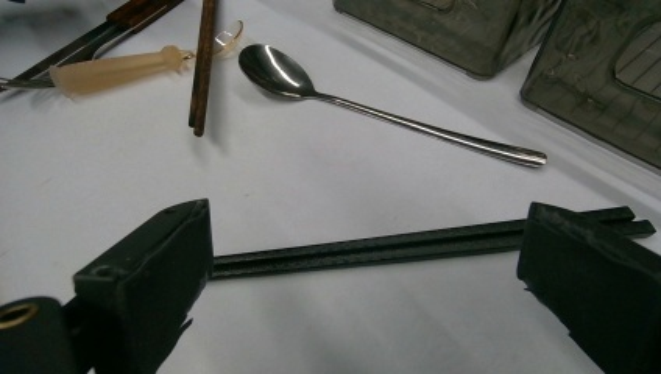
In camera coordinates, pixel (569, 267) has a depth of 73 millimeters.
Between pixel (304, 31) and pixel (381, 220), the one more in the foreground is pixel (381, 220).
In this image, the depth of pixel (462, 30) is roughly 201 millimeters.
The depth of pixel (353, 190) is 164 millimeters.
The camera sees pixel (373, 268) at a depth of 139 millimeters.
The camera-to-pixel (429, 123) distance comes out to 189 millimeters.
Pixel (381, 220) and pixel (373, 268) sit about 23 millimeters from each other.
